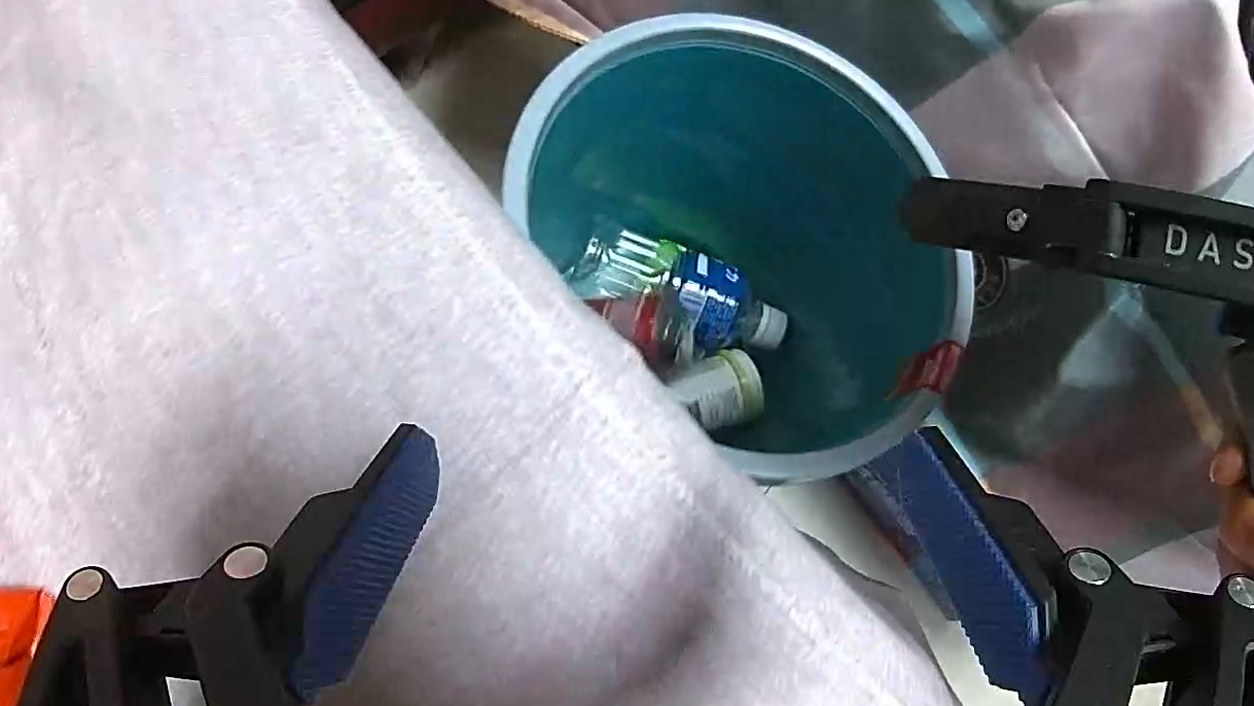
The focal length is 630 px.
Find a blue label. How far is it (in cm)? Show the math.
Pixel: (708, 283)
Endpoints: (680, 305), (744, 299)
Size in pixels = sqrt((744 - 680)**2 + (305 - 299)**2) = 64 px
Actual size ~ 4.6 cm
Depth = focal length * actual size / size in pixels = 630 * 4.6 / 64 = 45.3 cm
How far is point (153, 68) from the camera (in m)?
0.159
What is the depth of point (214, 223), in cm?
15.1
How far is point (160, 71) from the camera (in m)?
0.160
